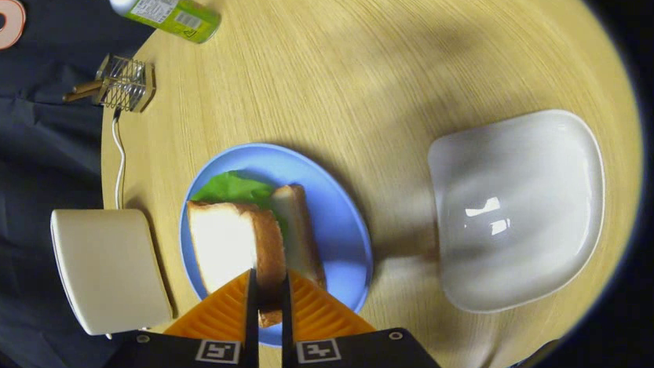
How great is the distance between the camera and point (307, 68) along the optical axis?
0.22 metres

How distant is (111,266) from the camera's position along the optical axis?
0.24 meters

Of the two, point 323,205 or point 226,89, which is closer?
point 323,205

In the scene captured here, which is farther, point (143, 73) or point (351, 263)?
point (143, 73)

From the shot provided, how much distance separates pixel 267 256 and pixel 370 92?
16.0 centimetres

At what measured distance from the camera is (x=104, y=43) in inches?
17.64

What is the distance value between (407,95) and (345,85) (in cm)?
5.6

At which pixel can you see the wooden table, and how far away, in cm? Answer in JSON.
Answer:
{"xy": [389, 57], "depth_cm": 18.8}

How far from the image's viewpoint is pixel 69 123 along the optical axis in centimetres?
58.0

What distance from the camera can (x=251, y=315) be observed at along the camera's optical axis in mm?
92

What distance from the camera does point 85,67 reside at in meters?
0.52

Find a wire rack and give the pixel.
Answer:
[126, 82]

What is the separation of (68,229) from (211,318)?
0.976 ft

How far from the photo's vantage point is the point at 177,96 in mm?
322

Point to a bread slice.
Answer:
(232, 242)

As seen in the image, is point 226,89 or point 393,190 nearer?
point 393,190

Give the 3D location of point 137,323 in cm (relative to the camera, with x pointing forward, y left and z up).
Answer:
(23.5, 24.4, -23.6)

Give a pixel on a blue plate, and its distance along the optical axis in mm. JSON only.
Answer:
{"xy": [345, 222], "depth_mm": 189}

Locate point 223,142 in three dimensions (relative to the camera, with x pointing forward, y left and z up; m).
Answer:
(0.270, 0.116, 0.054)

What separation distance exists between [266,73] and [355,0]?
0.13 m

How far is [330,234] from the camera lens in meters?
0.20
